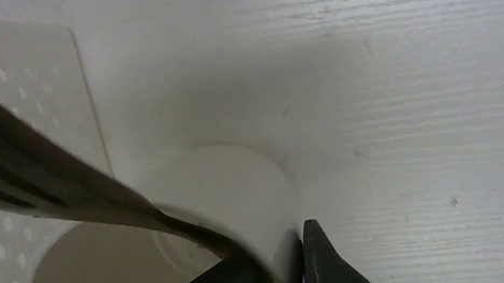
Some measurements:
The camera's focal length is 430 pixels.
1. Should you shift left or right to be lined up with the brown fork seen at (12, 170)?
left
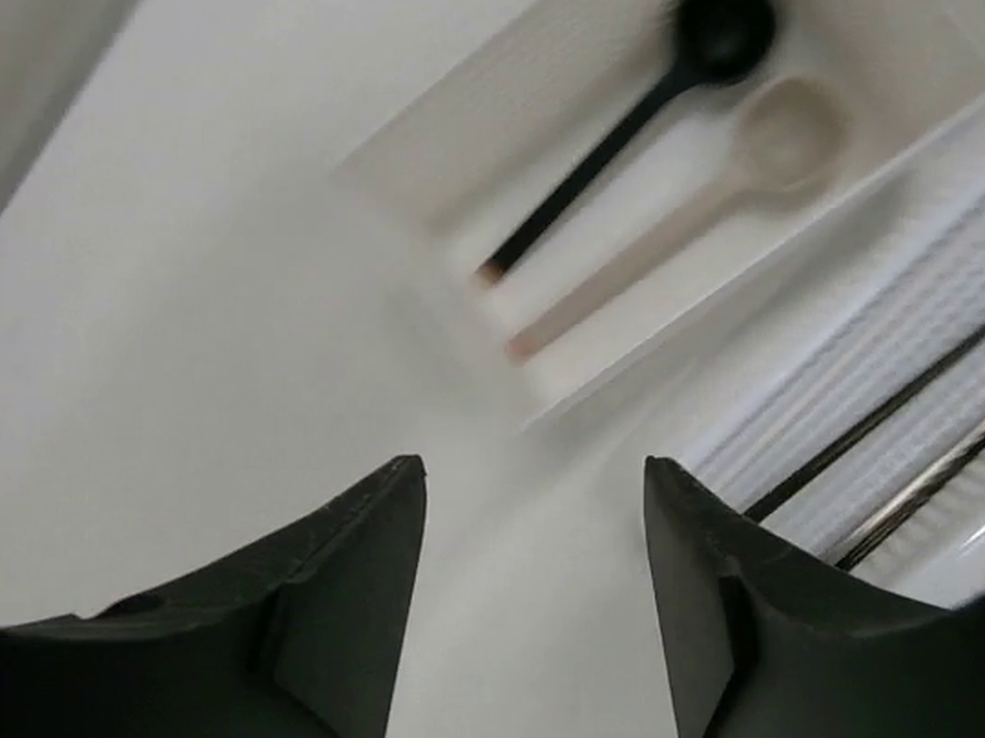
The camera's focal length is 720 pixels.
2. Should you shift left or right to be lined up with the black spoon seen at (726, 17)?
right
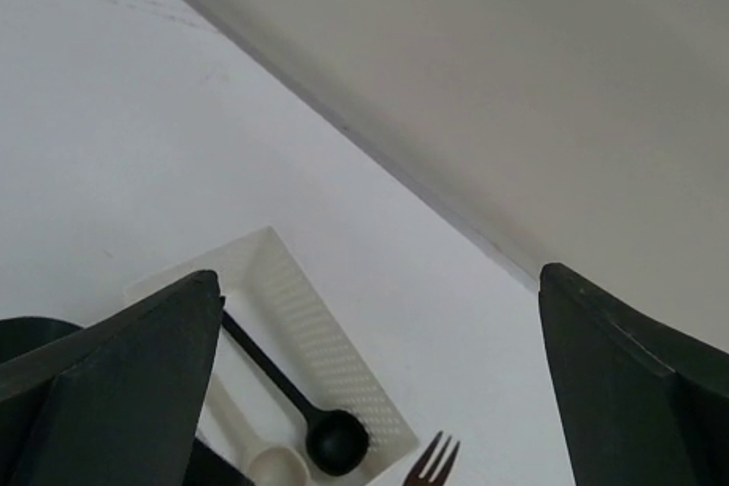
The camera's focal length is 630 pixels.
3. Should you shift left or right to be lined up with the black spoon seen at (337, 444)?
left
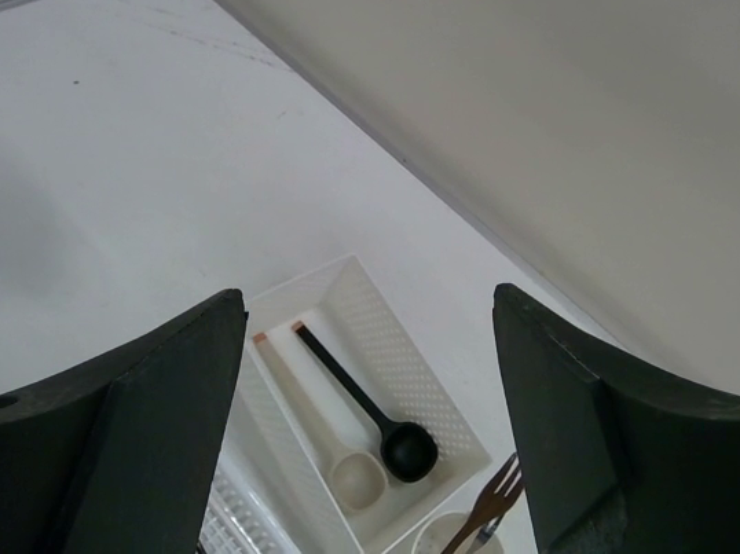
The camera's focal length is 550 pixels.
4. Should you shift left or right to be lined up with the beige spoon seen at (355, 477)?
left
